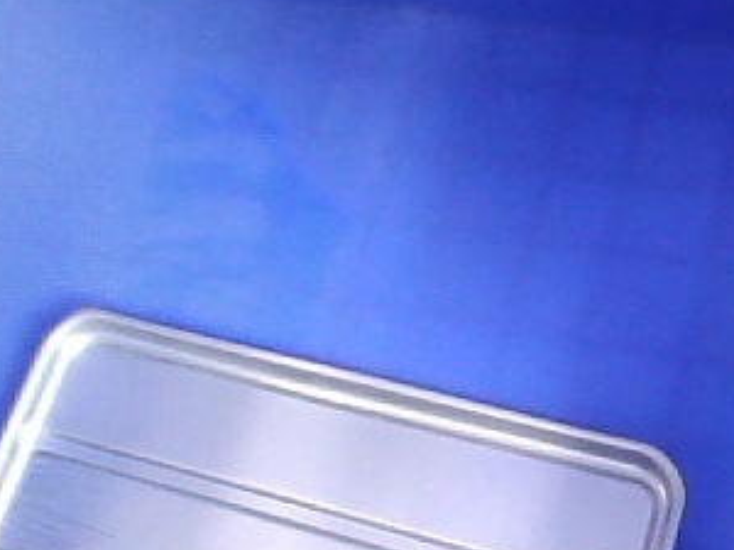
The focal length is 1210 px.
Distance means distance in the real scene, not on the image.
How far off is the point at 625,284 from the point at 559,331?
0.026m

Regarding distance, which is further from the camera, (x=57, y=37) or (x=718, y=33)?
(x=57, y=37)

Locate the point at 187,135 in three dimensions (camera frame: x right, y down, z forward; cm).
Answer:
(-6.7, -5.2, 45.8)

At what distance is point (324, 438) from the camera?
0.388 meters

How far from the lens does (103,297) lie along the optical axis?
437 millimetres

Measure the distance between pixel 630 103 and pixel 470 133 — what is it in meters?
0.055

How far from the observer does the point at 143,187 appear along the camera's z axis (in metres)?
0.453

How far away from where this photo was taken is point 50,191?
1.520 ft

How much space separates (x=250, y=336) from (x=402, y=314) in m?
0.053

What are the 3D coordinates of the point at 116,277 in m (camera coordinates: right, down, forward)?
(-0.090, 0.001, 0.439)

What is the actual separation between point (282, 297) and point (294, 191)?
0.041 m

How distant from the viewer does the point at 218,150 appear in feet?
1.480

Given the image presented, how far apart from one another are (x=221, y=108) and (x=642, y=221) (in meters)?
0.164

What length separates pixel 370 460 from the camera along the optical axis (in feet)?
1.250

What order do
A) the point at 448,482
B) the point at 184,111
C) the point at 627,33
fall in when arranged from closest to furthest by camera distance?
the point at 448,482 → the point at 627,33 → the point at 184,111

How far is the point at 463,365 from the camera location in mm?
391

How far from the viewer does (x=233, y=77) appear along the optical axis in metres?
0.462

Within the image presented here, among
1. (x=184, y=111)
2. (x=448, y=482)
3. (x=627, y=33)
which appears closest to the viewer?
(x=448, y=482)

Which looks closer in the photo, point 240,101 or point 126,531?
point 126,531

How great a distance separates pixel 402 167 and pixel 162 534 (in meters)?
0.150

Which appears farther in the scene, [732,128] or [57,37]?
[57,37]

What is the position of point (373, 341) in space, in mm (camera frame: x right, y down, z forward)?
(2, 22, 403)

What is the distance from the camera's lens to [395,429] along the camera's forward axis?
384 mm
